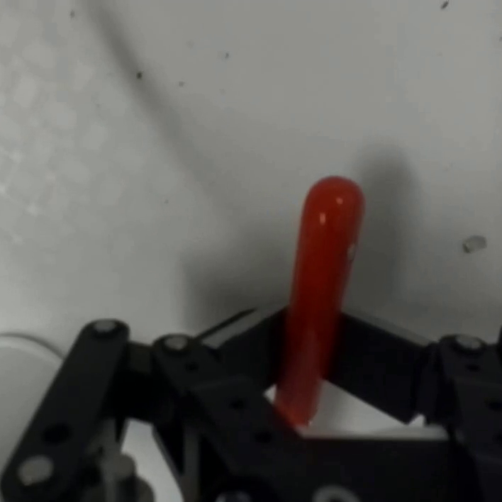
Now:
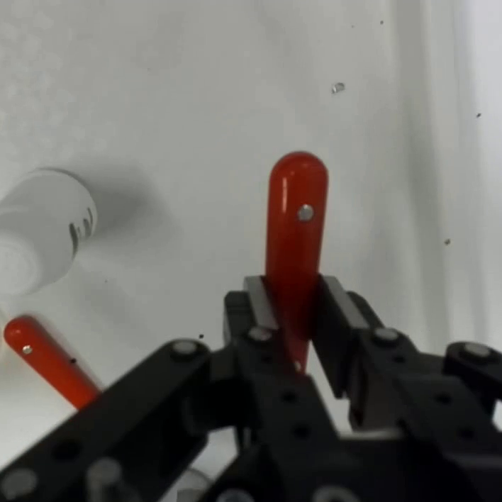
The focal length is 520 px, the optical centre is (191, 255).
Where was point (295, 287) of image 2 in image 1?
moved
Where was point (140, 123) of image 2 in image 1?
[153, 279]
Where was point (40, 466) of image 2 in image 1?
on the gripper
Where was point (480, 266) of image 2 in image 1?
out of view
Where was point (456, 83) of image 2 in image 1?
out of view
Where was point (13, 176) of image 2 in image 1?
out of view
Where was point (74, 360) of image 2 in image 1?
out of view
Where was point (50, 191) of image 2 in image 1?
[4, 390]
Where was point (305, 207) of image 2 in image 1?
moved
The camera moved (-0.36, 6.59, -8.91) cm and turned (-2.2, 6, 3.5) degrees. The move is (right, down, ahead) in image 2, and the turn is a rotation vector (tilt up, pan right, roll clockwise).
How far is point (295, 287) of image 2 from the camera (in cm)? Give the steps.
In image 1: it moved, so can't triangulate
Estimated depth ~ 16.0 cm
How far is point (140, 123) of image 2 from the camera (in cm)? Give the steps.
In image 1: (153, 279)
Lens distortion: small
With the camera's turn undone = (153, 279) rotated by (2.2, -6, -3.5) degrees = (99, 263)
Disparity in y = 263 - 123 = 140 px
Pixels from centre = 263 - 255 = 8 px
Depth = (focal length * move down - pixels from centre * move ahead) / disparity = (520 * 6.59 - 8 * (-8.91)) / 140 = (3426.8 - (-71.28)) / 140 = 3498.08 / 140 = 25.0 cm
